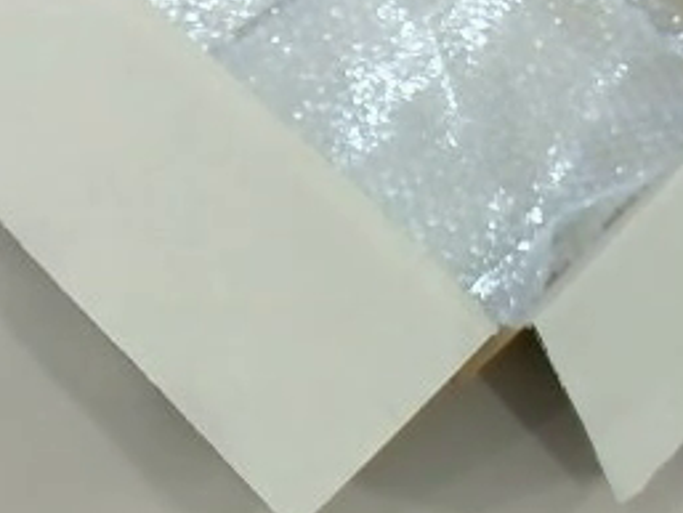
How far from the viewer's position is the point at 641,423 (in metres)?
0.43

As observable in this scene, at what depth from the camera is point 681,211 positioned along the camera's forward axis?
41.5cm

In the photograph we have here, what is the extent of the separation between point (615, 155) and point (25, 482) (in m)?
0.35

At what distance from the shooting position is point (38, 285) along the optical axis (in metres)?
0.48

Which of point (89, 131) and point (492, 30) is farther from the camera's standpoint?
point (492, 30)

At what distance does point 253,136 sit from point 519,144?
6.67 inches

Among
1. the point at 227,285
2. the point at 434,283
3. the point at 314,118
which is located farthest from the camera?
the point at 314,118

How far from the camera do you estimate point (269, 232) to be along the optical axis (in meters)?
0.41

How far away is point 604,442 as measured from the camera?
41.6 centimetres

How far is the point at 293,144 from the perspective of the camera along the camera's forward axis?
0.41 m

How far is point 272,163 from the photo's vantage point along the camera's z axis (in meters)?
0.41

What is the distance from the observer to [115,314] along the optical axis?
43.7 centimetres

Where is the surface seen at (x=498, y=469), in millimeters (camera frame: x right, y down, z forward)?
(80, 105, 471)

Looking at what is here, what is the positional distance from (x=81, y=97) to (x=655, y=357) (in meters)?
0.29

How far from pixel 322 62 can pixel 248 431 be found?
0.21 metres

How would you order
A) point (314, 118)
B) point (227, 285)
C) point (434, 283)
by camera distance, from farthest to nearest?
point (314, 118) > point (227, 285) > point (434, 283)

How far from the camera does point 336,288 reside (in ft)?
1.33

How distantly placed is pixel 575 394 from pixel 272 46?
25.4cm

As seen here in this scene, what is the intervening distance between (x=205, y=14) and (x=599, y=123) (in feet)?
0.74

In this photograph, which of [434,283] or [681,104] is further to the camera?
[681,104]

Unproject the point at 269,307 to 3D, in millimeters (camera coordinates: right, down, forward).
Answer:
(-31, 22, 415)

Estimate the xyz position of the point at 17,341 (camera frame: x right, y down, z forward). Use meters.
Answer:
(-0.165, 0.041, 0.471)

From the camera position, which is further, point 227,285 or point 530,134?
point 530,134
